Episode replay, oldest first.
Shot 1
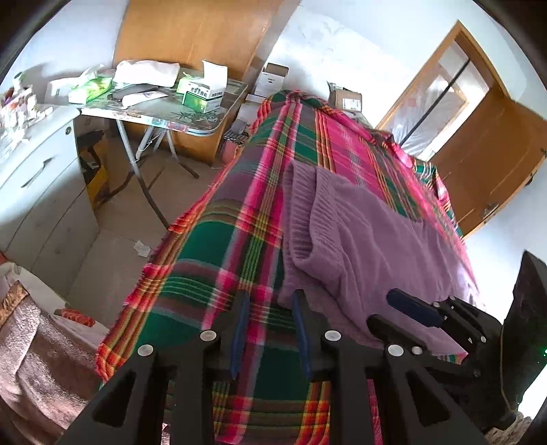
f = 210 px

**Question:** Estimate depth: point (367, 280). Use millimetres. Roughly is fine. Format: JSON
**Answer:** {"estimate_mm": 158}

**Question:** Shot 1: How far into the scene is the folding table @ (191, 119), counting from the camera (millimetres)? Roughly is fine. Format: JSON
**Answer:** {"estimate_mm": 435}

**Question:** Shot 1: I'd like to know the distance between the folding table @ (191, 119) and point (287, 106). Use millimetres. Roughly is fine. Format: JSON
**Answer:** {"estimate_mm": 241}

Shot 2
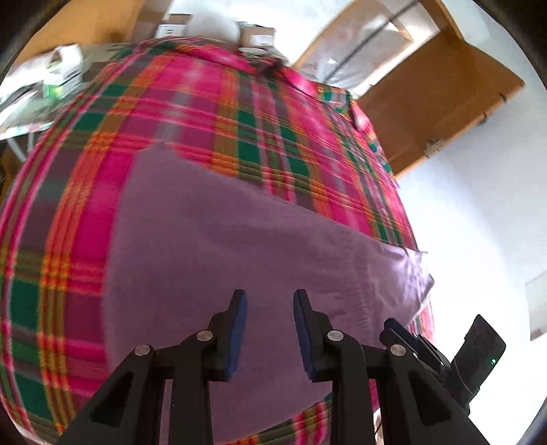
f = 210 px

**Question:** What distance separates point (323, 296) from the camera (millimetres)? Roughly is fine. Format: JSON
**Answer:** {"estimate_mm": 198}

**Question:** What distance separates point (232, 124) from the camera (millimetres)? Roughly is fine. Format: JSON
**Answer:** {"estimate_mm": 257}

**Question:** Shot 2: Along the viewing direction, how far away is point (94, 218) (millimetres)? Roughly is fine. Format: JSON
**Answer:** {"estimate_mm": 125}

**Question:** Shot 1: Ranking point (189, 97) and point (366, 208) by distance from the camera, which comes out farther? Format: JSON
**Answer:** {"estimate": "point (189, 97)"}

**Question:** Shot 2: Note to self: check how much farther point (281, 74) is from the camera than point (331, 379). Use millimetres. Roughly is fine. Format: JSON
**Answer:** {"estimate_mm": 348}

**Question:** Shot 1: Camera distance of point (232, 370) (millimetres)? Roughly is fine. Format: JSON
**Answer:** {"estimate_mm": 65}

